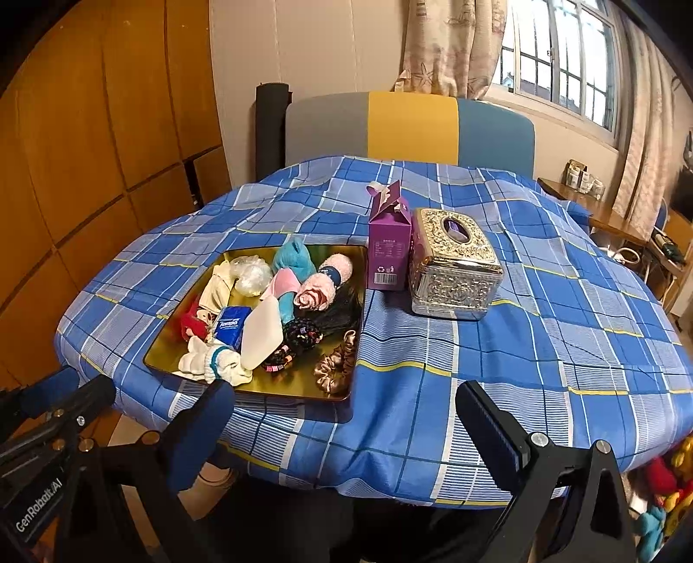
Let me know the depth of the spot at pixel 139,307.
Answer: About 44.1 cm.
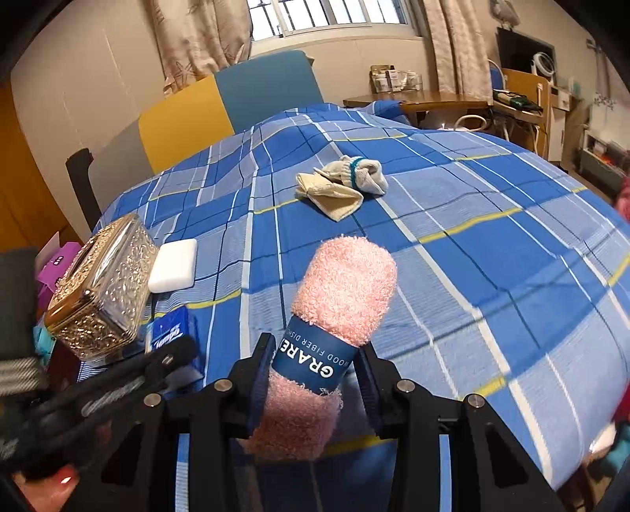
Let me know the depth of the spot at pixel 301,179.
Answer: About 31.9 cm.
